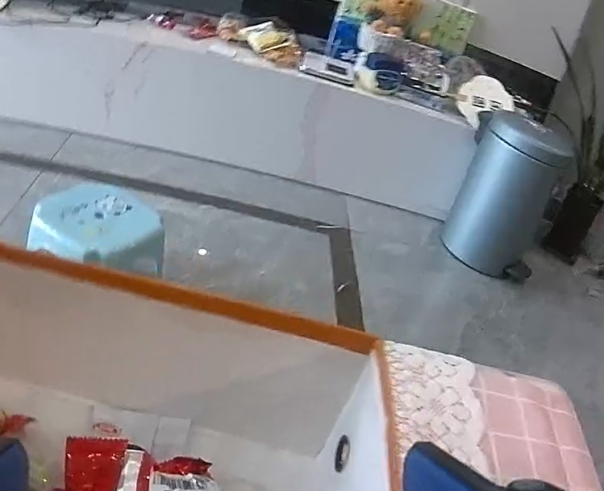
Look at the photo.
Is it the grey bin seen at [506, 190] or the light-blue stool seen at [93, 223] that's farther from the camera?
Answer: the grey bin
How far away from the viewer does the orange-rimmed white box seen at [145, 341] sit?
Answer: 1.1 feet
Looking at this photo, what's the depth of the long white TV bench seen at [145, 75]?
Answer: 5.0 feet
